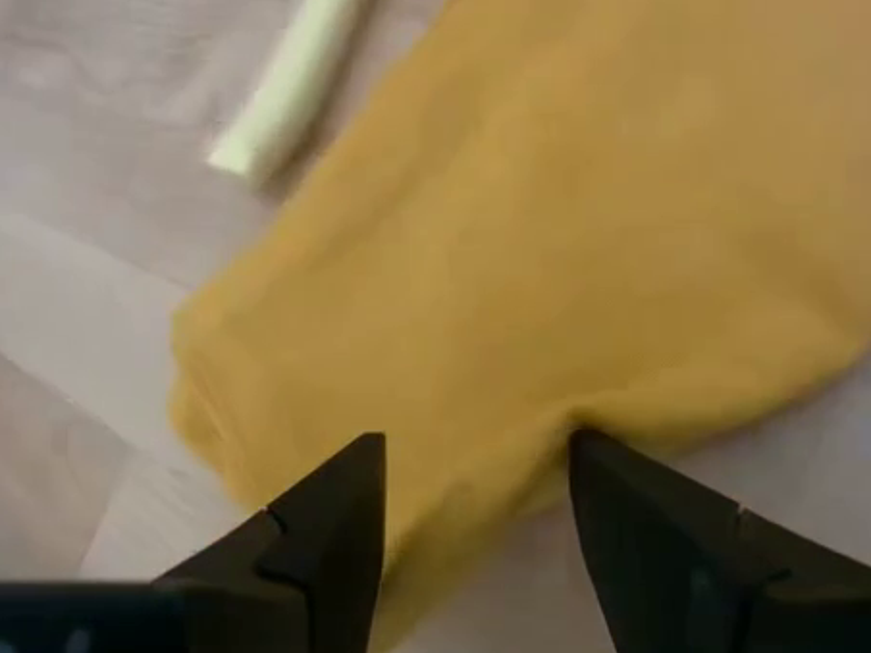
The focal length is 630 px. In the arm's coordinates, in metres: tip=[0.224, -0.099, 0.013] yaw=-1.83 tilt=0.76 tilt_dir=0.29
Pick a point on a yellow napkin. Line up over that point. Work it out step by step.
Yellow napkin: pixel (451, 415)
Spot straight below the gripper: (498, 460)
Gap right in the picture ≈ -0.013 m
Gap up in the picture ≈ 0.011 m
Picture right, in the arm's axes = (cos(yaw), sin(yaw)) = (cos(-1.83), sin(-1.83)) = (-0.256, -0.967)
Picture up, in the arm's axes = (-sin(yaw), cos(yaw)) = (0.967, -0.256)
Move = gap right × picture right + gap up × picture up = -0.013 × (-0.256, -0.967) + 0.011 × (0.967, -0.256) = (0.014, 0.010) m
Goal = tip + move = (0.224, -0.099) + (0.014, 0.010) = (0.238, -0.089) m
Length of the move = √(0.014² + 0.010²) = 0.017 m
Already lined up (within 0.02 m)? 0.017 < 0.02, so yes
